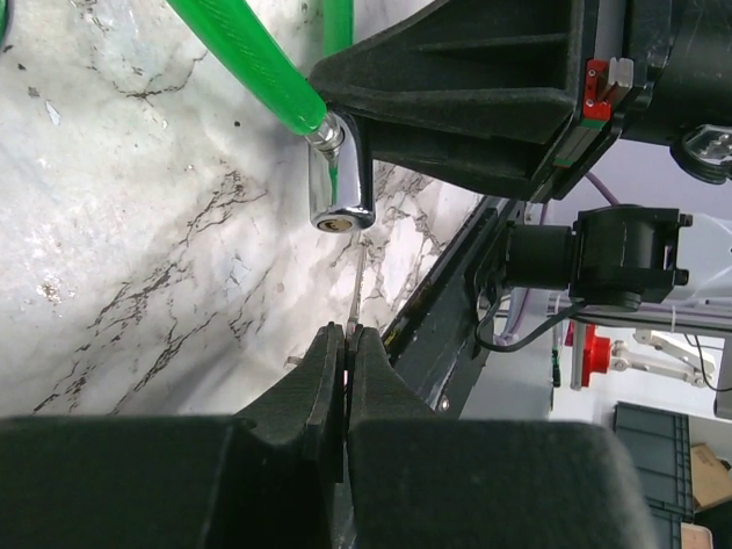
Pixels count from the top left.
depth reading for the surface at (404,157) = 16.9 cm.
the surface at (534,403) range from camera = 72.9 cm.
estimated 3D distance, the surface at (359,264) to the surface at (166,222) = 10.9 cm.
3D distance between the surface at (534,403) and the surface at (292,305) = 65.3 cm.
the surface at (166,222) distance to camera = 13.1 cm.
measured distance the surface at (230,181) to the surface at (122,348) = 6.2 cm.
closest between the surface at (122,348) and the surface at (359,264) = The surface at (122,348).
distance from camera to the surface at (292,305) = 18.4 cm.
